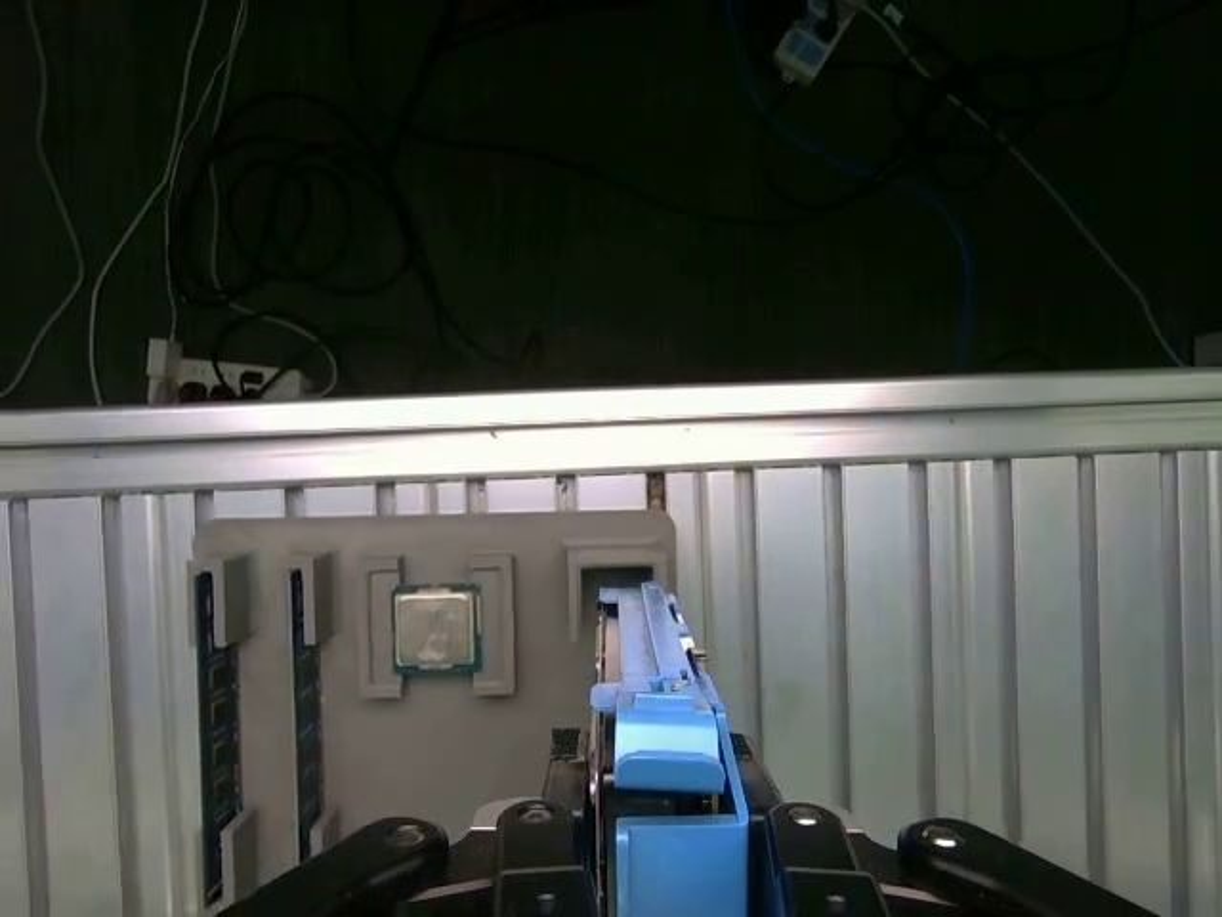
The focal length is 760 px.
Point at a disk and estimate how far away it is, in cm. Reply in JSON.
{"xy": [653, 709], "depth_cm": 13.5}
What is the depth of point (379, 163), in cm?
114.7
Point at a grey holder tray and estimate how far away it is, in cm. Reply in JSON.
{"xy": [346, 767], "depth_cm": 32.3}
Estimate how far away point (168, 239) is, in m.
1.14
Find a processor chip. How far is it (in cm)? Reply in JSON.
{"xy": [436, 633], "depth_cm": 31.3}
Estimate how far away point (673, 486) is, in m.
0.34
